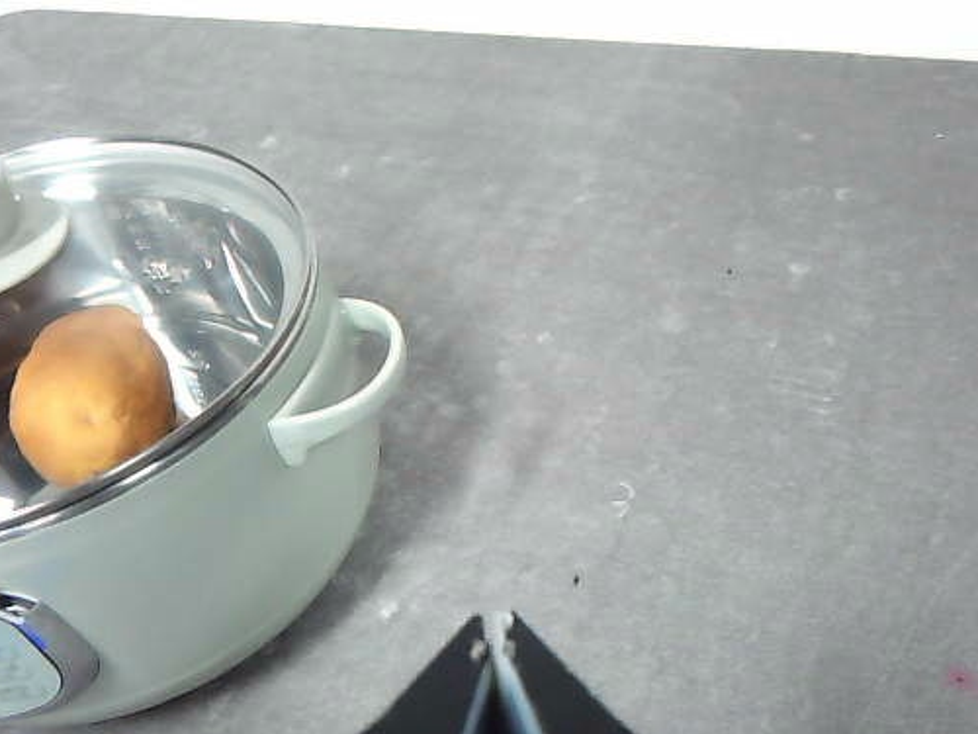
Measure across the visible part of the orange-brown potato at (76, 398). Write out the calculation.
Actual size ≈ 6.7 cm
Edge pixels: (15, 435), (159, 349)
Size in the image = √((159 - 15)² + (435 - 349)²) = 168 px
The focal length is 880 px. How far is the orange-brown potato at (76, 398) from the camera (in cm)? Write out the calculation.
Depth = focal length · actual size / size in the image = 880 · 6.7 / 168 = 35.1 cm
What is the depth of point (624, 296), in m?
0.53
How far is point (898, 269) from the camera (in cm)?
51.5
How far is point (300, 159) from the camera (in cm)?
66.5
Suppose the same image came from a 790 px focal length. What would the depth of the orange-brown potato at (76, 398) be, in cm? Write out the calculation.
Depth = focal length · actual size / size in the image = 790 · 6.7 / 168 = 31.5 cm
